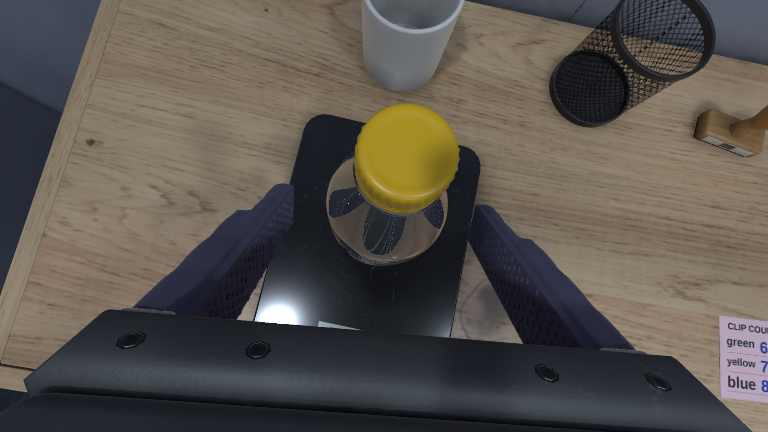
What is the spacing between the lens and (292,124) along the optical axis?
13.46 inches

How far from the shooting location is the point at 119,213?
0.32 m

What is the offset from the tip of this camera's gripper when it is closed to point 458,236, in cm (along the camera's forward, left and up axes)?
(11.0, -6.8, -2.0)

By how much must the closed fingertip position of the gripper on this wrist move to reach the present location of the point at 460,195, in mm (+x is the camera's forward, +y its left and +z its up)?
(116, -71, 17)

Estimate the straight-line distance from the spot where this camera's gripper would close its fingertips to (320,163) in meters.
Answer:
0.13

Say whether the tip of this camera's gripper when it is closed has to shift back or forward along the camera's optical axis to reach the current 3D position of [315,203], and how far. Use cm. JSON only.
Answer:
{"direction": "forward", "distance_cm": 10.6}

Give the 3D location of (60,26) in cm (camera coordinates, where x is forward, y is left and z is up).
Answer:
(58.1, 53.6, 31.4)

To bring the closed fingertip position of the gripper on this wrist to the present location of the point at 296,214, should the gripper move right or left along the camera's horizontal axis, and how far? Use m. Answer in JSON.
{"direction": "left", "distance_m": 0.078}

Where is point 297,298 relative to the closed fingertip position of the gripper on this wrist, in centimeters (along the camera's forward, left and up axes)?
(9.3, 7.4, -7.3)

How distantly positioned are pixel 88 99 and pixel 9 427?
38.9 cm

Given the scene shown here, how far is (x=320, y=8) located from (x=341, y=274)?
0.893 ft

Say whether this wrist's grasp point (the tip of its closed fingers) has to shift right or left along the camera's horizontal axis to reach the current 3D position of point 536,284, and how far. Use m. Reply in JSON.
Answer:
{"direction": "right", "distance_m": 0.056}

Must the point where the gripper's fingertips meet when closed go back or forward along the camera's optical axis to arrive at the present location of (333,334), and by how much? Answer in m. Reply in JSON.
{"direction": "back", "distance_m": 0.133}

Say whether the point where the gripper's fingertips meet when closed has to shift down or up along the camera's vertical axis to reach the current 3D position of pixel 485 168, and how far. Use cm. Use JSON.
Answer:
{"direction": "up", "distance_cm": 4.6}

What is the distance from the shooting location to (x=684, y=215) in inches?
13.99

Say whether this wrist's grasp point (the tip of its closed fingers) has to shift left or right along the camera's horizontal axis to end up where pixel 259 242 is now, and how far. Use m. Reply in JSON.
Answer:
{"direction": "left", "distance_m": 0.051}

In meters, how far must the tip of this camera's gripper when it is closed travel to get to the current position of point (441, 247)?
0.12

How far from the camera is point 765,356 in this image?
13.36 inches

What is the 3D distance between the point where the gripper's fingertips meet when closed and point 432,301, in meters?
0.13

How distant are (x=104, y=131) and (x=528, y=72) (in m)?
0.42
